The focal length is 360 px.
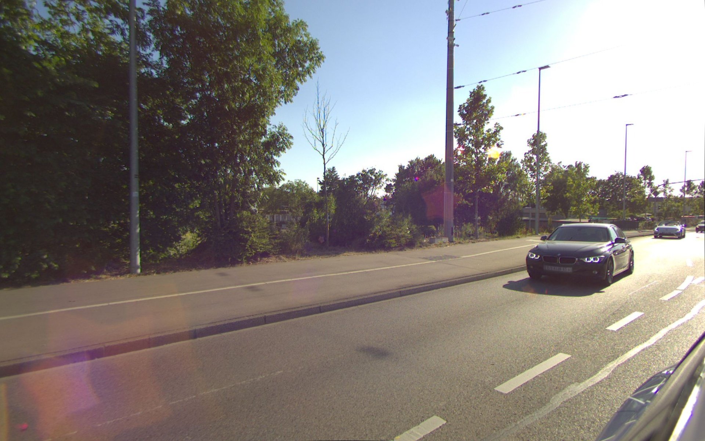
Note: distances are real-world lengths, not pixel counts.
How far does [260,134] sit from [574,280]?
905 centimetres

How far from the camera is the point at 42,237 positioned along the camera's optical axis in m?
7.38

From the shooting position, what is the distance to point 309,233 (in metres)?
14.5

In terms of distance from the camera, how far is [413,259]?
37.0 feet

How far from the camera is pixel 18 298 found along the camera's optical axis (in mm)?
5985

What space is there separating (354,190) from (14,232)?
398 inches

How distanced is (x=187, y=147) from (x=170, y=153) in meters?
0.83

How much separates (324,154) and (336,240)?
314cm

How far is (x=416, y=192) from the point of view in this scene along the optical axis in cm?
6537

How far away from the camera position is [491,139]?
20.8 meters

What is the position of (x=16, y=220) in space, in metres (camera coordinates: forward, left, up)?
(6.93, 6.29, -0.08)

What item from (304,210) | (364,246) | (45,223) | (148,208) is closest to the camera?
(45,223)

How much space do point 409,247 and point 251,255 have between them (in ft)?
21.7

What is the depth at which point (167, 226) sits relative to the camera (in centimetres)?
949

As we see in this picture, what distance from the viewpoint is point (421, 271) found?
9.32m

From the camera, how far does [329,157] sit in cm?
1265

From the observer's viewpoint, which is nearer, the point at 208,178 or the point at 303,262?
the point at 208,178

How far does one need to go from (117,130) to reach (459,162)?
60.6 ft

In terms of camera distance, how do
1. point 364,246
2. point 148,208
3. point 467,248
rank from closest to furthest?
1. point 148,208
2. point 364,246
3. point 467,248

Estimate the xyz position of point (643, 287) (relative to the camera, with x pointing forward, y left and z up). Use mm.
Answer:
(7917, -6412, -1487)

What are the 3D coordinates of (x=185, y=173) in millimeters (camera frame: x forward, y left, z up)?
(8916, 3962, 1012)

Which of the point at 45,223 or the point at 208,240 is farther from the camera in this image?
the point at 208,240

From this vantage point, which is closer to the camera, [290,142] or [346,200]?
[290,142]
